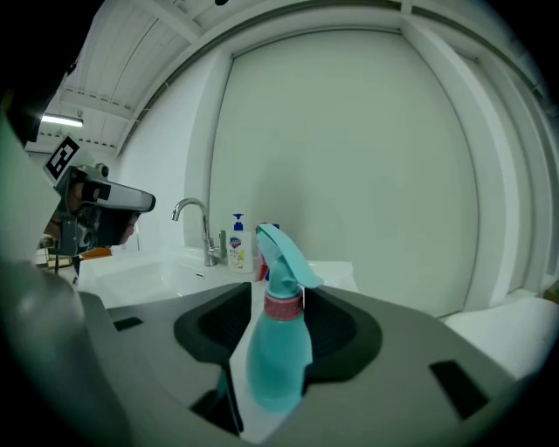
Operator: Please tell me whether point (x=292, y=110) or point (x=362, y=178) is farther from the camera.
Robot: point (x=292, y=110)
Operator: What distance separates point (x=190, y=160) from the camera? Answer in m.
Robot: 0.615 meters
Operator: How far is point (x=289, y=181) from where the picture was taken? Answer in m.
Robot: 0.569 meters
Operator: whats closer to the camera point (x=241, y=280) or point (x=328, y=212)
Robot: point (x=241, y=280)
